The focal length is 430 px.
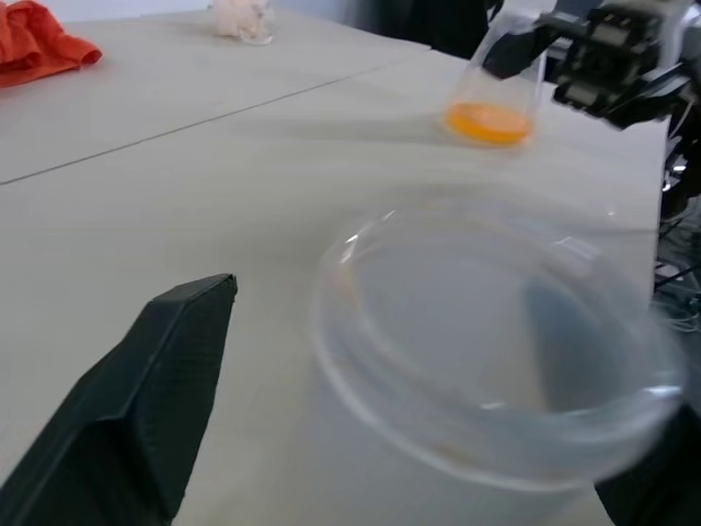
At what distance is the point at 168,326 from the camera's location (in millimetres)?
68

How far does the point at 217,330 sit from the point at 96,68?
50.0 centimetres

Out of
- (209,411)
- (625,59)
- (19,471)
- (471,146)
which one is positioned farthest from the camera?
(471,146)

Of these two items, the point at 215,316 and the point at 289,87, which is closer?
the point at 215,316

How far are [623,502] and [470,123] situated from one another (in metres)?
0.416

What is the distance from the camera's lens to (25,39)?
15.79 inches

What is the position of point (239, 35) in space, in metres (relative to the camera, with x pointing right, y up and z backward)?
(-0.164, 0.346, -0.640)

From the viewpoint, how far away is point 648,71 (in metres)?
0.268

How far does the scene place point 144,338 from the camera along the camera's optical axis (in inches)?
2.62

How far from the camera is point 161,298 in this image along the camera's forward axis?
0.255 feet

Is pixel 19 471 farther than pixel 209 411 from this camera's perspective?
No

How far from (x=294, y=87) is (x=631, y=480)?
0.502m

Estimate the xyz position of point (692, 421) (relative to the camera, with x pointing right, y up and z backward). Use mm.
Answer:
(53, -24, -65)

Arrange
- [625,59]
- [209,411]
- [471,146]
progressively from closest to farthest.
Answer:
[209,411]
[625,59]
[471,146]

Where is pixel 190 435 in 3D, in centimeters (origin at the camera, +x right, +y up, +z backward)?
(-2.6, -2.8, -7.1)

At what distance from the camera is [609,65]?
27.1cm

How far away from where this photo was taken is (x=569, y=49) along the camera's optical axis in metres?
0.278

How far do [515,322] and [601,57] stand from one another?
18.6 cm

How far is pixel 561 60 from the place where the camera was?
0.942 ft

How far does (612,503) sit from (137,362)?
0.286 feet

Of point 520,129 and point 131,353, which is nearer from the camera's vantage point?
point 131,353

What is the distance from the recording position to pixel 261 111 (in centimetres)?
42.5

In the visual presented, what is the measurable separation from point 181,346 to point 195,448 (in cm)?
1.9
